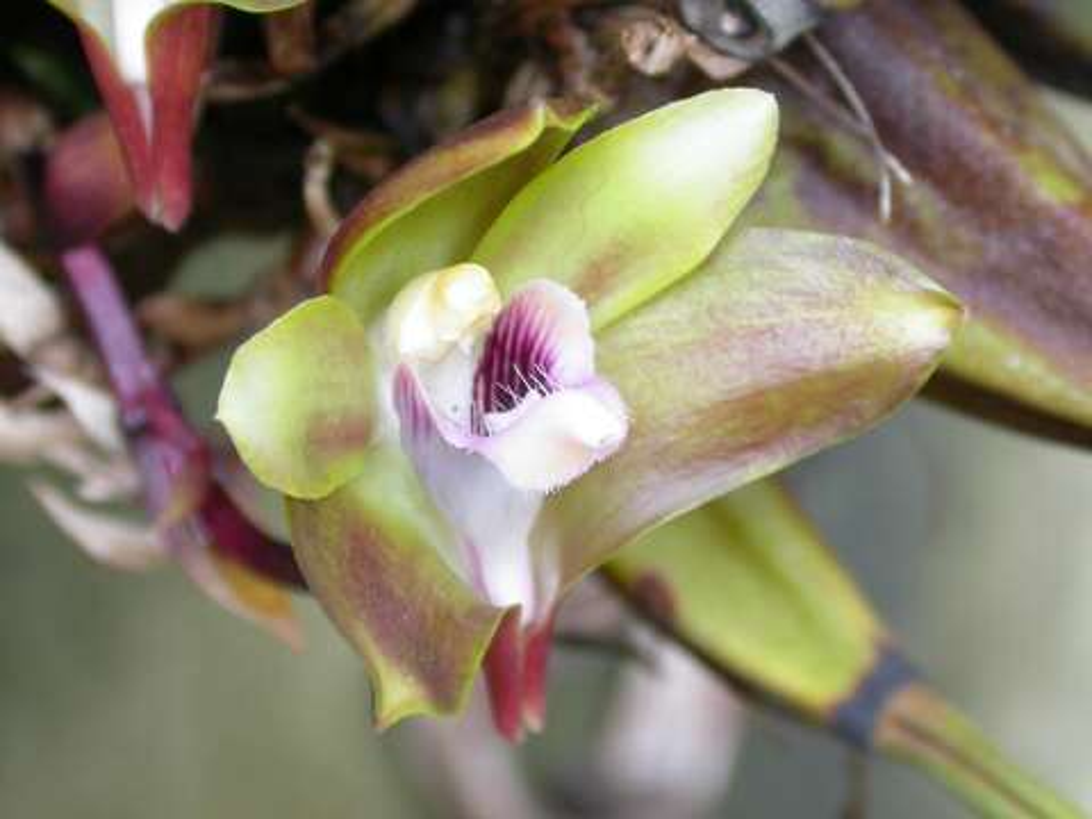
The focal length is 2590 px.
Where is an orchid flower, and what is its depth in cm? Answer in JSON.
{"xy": [553, 376], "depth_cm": 9.2}
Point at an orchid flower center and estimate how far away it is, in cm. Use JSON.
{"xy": [499, 410], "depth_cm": 9.6}
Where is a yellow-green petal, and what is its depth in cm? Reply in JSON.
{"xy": [638, 201], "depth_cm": 9.3}
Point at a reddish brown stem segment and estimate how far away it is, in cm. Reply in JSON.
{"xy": [162, 424], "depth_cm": 10.7}
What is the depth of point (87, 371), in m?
0.109
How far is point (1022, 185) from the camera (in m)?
0.101
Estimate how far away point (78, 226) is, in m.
0.108
